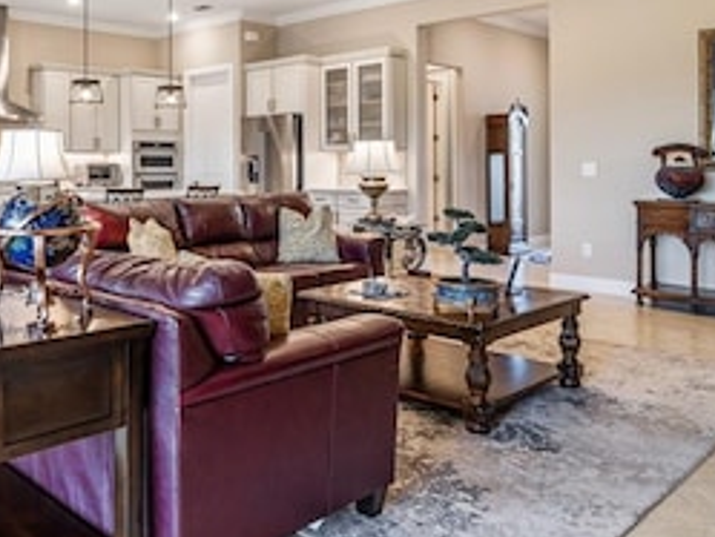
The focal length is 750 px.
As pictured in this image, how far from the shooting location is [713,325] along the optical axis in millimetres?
5782

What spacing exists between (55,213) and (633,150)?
571 centimetres

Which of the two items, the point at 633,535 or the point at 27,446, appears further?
the point at 633,535

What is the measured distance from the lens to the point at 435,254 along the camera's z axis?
8272mm

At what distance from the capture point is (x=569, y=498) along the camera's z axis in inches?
111

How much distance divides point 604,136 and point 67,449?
18.6ft

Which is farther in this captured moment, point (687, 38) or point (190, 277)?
point (687, 38)

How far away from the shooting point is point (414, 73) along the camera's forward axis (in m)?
7.73

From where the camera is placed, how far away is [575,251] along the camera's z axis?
703 centimetres

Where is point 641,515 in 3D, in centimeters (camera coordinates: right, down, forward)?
(87, 76, 274)

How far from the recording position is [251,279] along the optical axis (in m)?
1.95

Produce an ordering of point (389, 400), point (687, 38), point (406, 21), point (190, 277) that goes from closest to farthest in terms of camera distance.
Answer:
1. point (190, 277)
2. point (389, 400)
3. point (687, 38)
4. point (406, 21)

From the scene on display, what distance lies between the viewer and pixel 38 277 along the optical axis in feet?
5.87

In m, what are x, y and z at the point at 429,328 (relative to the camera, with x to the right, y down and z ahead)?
(0.28, 0.24, 3.51)

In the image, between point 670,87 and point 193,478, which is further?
point 670,87

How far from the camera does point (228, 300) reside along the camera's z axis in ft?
6.15

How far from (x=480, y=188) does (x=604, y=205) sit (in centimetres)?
288

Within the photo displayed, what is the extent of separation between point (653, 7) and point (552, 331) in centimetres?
294

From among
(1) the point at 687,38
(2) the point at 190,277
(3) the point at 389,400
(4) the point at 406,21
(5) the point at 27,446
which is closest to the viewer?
(5) the point at 27,446

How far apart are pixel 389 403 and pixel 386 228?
108 inches

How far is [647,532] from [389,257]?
3391mm

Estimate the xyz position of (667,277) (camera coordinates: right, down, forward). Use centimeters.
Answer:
(239, 1, 663)

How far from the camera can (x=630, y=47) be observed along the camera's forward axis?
648cm
